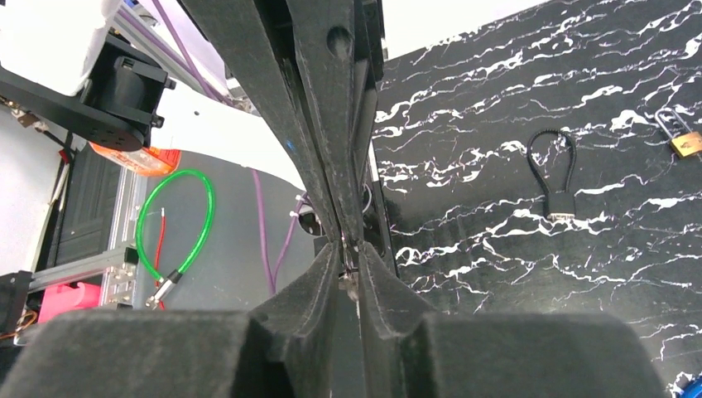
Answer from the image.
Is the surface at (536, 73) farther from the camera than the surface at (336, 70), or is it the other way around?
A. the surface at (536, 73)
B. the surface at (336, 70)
A.
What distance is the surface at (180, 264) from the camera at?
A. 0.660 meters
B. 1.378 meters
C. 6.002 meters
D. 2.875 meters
A.
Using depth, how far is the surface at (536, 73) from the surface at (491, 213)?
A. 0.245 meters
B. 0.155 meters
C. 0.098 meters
A.
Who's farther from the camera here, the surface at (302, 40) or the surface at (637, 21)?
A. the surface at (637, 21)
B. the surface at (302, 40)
A.
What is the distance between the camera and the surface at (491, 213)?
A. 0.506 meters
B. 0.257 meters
A.
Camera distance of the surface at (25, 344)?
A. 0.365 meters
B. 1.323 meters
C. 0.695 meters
C.
